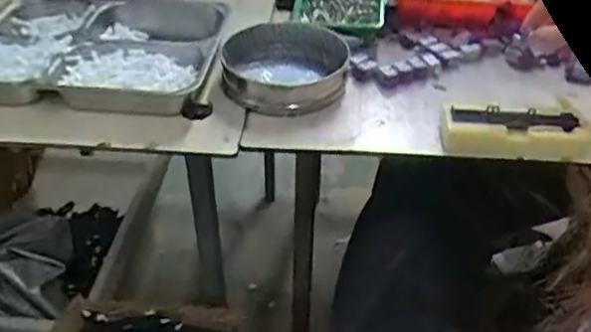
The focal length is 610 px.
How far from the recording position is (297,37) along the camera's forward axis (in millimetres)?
724

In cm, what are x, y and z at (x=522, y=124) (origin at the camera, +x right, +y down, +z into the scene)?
(21.8, -4.0, 58.4)

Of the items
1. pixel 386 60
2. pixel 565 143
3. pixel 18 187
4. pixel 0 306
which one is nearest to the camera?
pixel 565 143

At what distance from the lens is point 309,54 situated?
28.08 inches

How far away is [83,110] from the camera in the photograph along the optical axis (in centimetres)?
63.6

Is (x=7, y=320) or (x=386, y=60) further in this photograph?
(x=7, y=320)

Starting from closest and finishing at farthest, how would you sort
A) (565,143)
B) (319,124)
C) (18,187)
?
(565,143) < (319,124) < (18,187)

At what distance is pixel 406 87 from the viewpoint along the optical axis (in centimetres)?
67.3

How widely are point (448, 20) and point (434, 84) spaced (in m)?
0.121

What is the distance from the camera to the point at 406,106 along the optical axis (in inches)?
25.66

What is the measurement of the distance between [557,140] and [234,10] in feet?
1.292

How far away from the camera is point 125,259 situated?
1.318m

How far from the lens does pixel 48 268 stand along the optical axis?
43.60 inches

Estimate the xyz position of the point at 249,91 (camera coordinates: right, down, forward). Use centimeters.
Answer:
(-4.9, -7.9, 64.5)

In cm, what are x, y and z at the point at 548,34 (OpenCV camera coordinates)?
(25.1, -13.1, 60.3)

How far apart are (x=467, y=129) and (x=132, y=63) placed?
1.182ft

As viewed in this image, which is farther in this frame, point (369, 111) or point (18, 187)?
point (18, 187)

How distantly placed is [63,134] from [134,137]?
0.080m

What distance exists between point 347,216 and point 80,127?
3.526ft

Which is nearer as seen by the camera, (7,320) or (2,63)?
(2,63)

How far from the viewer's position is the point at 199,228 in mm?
836

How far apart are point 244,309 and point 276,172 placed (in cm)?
39.5

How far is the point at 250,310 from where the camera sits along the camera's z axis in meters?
1.390
